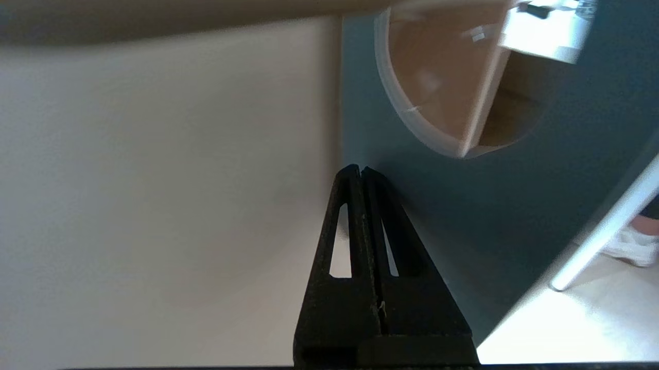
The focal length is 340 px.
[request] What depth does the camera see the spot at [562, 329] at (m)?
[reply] Estimated at 1.050 meters.
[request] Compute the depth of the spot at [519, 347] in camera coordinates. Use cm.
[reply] Close to 101.5 centimeters.
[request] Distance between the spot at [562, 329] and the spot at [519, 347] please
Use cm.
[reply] roughly 16.4 centimeters
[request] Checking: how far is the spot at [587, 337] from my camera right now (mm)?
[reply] Depth: 1032 millimeters.
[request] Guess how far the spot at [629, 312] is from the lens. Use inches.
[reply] Roughly 42.9 inches.
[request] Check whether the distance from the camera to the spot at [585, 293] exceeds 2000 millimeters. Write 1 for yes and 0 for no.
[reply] 0
